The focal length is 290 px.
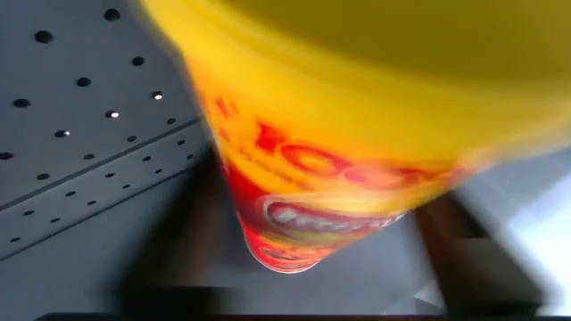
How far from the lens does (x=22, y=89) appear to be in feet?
0.379

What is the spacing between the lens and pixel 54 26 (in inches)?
4.08

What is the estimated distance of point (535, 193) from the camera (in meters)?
0.239

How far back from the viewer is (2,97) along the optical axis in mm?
114

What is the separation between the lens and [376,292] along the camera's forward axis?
19.8cm

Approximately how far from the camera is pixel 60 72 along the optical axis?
118 mm

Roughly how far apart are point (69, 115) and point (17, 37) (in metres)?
0.042

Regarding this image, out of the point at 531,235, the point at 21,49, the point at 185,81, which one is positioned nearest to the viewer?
the point at 21,49

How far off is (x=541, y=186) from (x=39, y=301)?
390mm

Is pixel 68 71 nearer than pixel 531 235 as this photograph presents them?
Yes

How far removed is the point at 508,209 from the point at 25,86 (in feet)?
1.038

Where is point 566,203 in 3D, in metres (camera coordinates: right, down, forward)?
(0.232, 0.032, 0.237)

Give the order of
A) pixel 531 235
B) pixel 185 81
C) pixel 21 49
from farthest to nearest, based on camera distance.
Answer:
pixel 531 235, pixel 185 81, pixel 21 49

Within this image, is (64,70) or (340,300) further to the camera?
(340,300)

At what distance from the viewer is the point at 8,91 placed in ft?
0.371

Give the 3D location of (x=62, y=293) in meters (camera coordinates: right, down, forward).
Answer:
(-0.153, 0.088, 0.197)

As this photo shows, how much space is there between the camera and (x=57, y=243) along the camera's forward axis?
0.676 ft

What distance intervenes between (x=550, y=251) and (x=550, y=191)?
52mm

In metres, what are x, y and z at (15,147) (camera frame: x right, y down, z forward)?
(-0.127, -0.008, 0.135)

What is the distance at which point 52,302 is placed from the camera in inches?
7.67

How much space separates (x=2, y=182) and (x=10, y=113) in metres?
0.049

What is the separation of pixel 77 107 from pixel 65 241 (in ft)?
0.411

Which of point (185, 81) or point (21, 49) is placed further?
point (185, 81)
